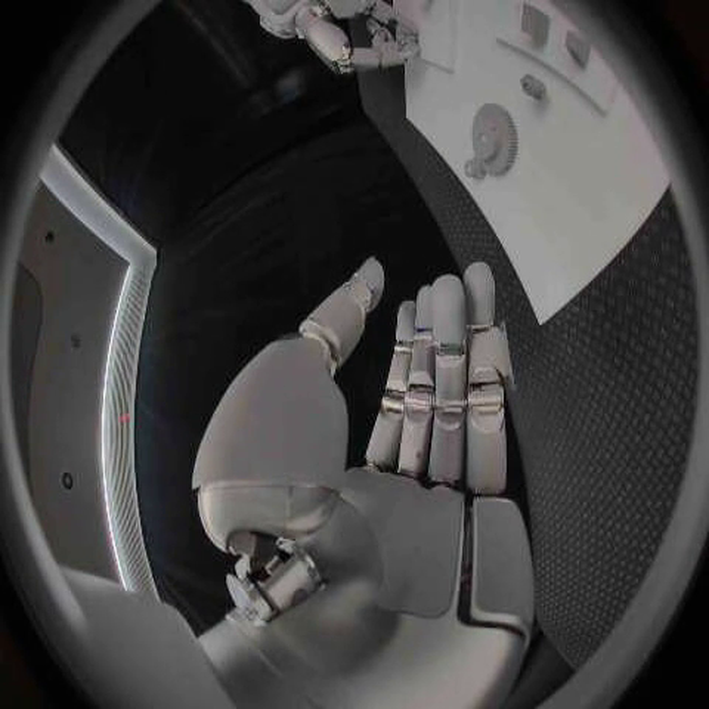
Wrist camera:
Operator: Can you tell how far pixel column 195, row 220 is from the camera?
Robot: 1096 mm.
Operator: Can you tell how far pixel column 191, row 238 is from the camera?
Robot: 1030 mm.
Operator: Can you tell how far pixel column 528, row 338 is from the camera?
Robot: 188 mm.
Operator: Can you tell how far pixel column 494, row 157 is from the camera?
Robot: 133 mm.
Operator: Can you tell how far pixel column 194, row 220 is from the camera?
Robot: 1102 mm.
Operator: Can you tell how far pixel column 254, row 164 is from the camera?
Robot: 1086 mm.
